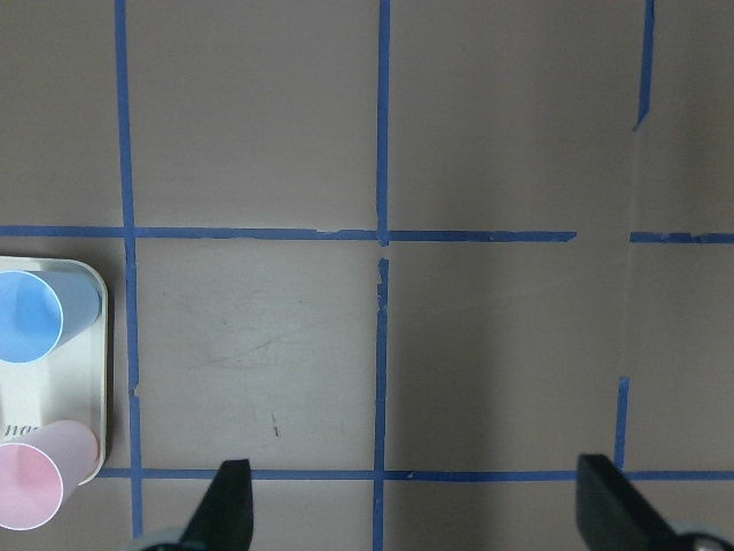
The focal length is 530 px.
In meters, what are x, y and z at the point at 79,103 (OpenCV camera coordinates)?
(-0.269, -0.161, 0.491)

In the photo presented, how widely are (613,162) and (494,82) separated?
13.6 centimetres

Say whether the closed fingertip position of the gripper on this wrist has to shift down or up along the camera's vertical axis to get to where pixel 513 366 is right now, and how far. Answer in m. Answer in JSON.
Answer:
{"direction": "down", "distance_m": 0.030}

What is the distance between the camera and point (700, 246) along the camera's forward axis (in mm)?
513

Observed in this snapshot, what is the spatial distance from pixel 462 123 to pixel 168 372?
37.0 cm

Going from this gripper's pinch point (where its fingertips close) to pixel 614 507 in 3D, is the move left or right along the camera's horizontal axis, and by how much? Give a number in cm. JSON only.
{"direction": "right", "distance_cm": 4.4}

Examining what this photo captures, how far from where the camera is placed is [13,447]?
1.518 ft

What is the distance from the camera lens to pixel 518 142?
1.642 feet

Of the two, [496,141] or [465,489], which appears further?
[465,489]

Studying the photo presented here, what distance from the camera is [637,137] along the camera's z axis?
1.645 ft

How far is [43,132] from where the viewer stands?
1.617 ft

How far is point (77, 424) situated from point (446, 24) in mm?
514

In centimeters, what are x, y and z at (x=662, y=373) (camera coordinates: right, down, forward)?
(28.9, 9.5, 52.6)

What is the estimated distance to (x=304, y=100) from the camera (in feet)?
1.619

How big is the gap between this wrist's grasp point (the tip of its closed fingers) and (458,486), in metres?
0.411

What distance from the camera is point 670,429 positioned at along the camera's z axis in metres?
0.532

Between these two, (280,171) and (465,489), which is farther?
(465,489)

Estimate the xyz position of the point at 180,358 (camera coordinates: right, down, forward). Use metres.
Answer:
(-0.184, 0.079, 0.517)

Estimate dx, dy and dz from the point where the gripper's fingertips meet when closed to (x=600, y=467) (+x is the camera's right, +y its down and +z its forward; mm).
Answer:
(46, -9, -25)

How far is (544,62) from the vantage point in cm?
49.3

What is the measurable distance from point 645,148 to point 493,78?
15.9 cm

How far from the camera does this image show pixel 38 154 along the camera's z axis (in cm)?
49.5

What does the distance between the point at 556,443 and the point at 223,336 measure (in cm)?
34.7

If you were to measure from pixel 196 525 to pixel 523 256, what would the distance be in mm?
445
